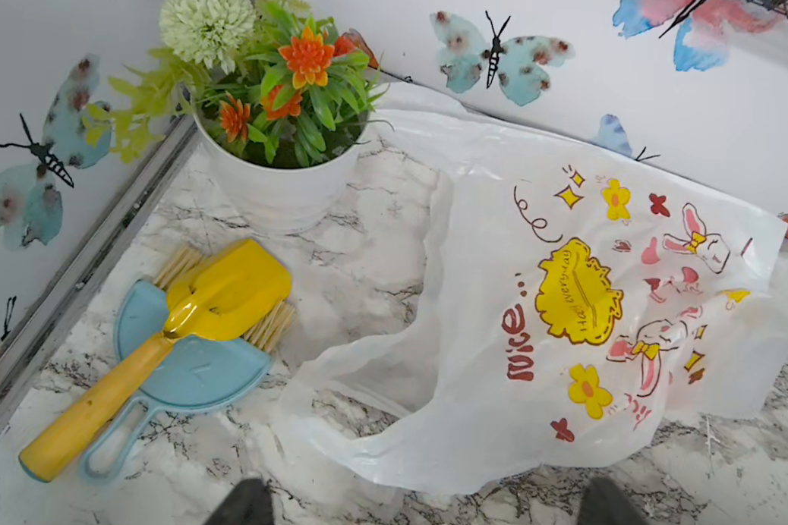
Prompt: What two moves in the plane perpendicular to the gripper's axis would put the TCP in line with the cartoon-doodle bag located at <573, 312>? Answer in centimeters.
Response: Shift 12.0 centimeters to the right and 15.7 centimeters down.

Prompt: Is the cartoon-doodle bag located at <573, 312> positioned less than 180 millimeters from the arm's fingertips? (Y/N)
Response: N

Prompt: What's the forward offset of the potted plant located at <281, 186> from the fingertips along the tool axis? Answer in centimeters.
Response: Close to 27.2 centimeters.

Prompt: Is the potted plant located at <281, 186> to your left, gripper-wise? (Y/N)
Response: Y

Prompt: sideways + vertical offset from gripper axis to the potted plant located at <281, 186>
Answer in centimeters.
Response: In the gripper's own frame, pointing the fingers straight at the potted plant located at <281, 186> calls for a shift of 9.7 centimeters to the left and 6.5 centimeters down.

